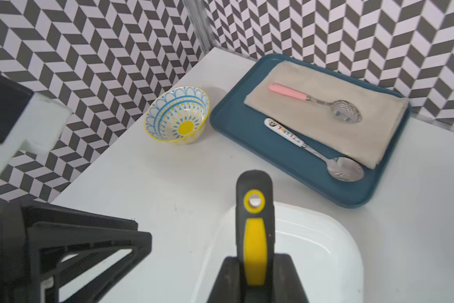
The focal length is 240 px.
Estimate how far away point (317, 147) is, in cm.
39.4
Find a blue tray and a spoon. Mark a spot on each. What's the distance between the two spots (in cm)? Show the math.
Blue tray: at (235, 118), depth ≈ 46.4 cm
Spoon: at (343, 109), depth ≈ 40.9 cm
Gap across the image ≈ 18.6 cm
Depth gap = 46.4 - 40.9 = 5.5 cm
Straight-line distance = √(gap across the image² + depth gap²) = √(18.6² + 5.5²) = 19.4 cm
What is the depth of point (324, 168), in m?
0.372
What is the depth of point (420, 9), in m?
0.311
